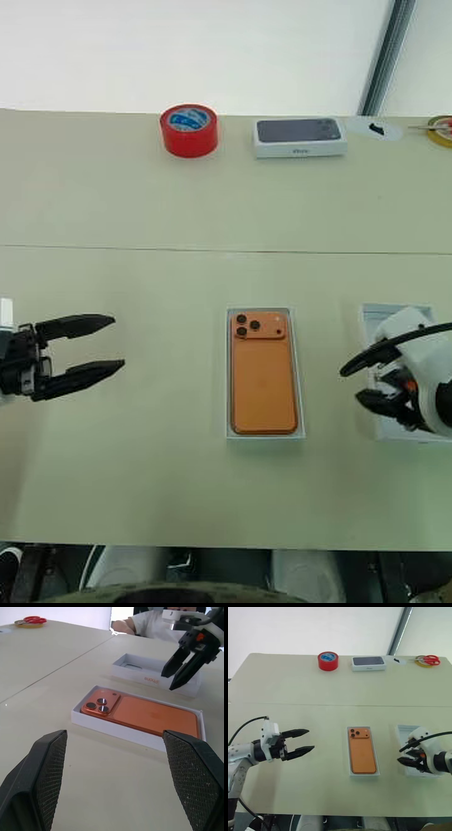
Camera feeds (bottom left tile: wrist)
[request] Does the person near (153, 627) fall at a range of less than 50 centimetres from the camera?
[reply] no
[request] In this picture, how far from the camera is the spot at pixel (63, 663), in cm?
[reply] 43.6 centimetres
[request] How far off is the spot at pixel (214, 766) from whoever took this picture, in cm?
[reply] 6.8 centimetres
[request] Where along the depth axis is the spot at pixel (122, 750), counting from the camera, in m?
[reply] 0.230 metres
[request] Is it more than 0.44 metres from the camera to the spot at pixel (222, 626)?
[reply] no
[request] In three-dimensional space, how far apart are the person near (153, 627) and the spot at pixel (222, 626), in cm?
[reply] 86.5 centimetres
